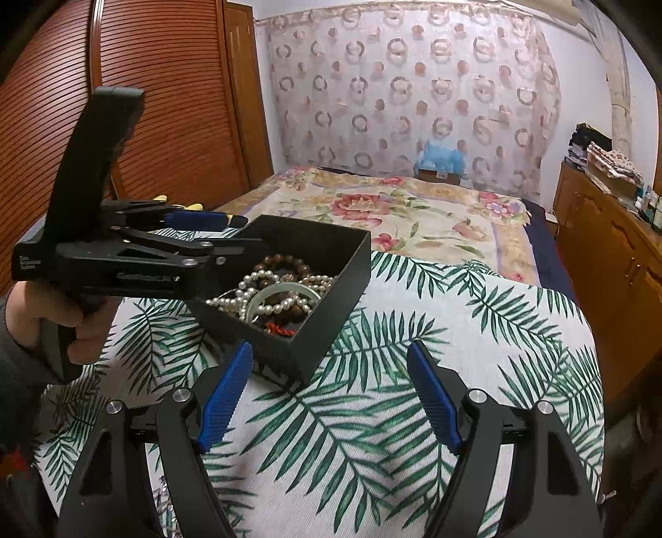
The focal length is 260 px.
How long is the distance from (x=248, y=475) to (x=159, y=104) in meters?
1.201

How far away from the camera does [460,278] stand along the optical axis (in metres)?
0.245

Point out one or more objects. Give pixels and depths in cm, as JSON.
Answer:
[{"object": "floral bedspread", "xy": [406, 215], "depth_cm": 96.3}, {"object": "slatted wardrobe", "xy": [165, 103], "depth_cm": 70.6}, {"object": "box", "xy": [331, 314], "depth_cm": 18.1}]

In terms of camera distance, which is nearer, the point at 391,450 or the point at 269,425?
the point at 391,450

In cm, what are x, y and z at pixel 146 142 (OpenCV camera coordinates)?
(-72.8, -54.2, 70.8)

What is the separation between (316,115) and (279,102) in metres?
0.384

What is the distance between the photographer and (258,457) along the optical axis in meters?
0.135

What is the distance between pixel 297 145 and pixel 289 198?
3.995 feet

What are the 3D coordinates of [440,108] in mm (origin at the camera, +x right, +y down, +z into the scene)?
(801, -1236, 1415)

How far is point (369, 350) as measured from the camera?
0.194m

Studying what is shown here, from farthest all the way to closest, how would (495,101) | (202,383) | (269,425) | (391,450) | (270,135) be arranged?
(270,135)
(495,101)
(269,425)
(391,450)
(202,383)

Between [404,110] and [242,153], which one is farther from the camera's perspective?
[404,110]

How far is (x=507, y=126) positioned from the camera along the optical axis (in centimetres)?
122.9

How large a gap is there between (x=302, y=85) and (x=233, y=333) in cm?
222.0

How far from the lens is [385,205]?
104.3cm

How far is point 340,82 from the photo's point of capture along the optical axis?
5.076ft

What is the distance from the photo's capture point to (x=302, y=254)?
269 mm

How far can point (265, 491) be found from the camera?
116 millimetres
